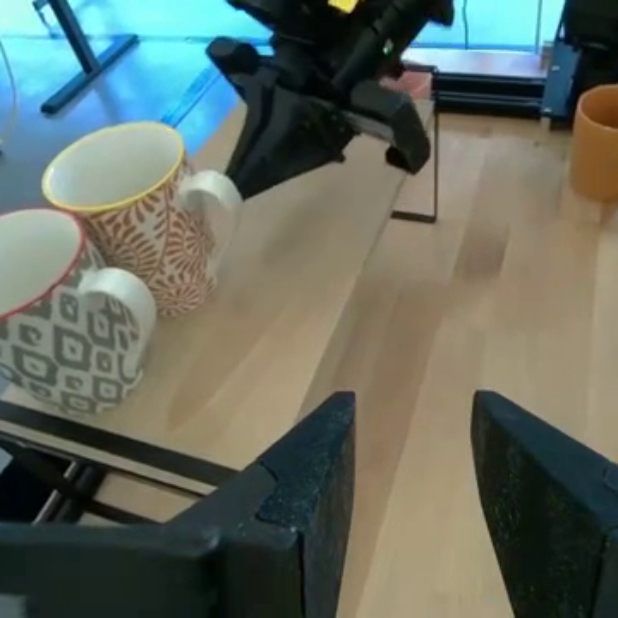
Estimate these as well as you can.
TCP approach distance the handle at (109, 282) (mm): 171
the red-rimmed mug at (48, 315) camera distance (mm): 266
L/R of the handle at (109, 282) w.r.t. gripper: left
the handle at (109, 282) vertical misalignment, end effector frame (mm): down 24
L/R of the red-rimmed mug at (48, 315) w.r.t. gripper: left
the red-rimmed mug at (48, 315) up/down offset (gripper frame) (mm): down 35
